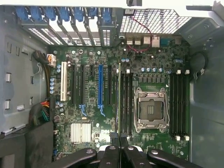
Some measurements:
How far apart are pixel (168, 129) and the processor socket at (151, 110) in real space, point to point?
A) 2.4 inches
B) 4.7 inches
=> A) 2.4 inches
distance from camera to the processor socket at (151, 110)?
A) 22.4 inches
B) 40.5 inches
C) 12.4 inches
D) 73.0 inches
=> C) 12.4 inches
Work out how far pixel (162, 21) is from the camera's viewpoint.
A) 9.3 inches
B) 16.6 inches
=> A) 9.3 inches
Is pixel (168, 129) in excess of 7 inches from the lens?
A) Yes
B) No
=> A) Yes
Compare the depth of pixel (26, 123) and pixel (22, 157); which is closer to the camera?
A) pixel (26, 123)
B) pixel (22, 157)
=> B) pixel (22, 157)
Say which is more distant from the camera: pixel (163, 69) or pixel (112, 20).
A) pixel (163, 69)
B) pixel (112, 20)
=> A) pixel (163, 69)
